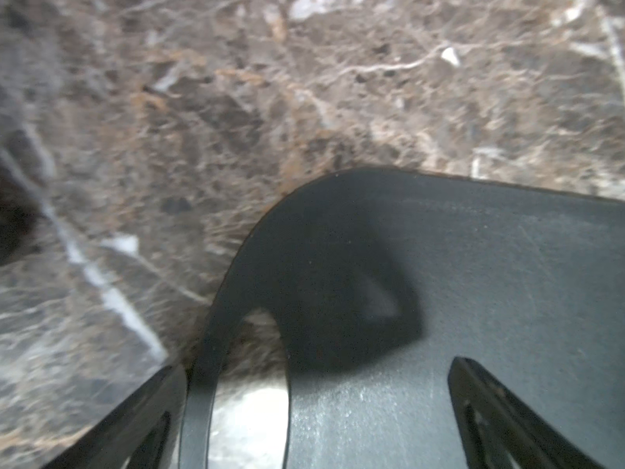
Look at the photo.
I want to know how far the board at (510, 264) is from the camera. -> 11.5 cm
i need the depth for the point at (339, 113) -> 9.8 cm
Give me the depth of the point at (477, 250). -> 11.2 cm
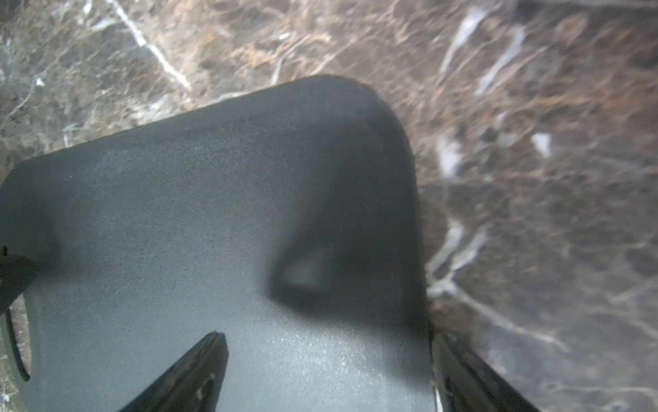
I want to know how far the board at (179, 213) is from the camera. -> 11.7 cm
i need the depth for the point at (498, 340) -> 9.0 cm
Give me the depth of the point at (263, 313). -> 11.0 cm
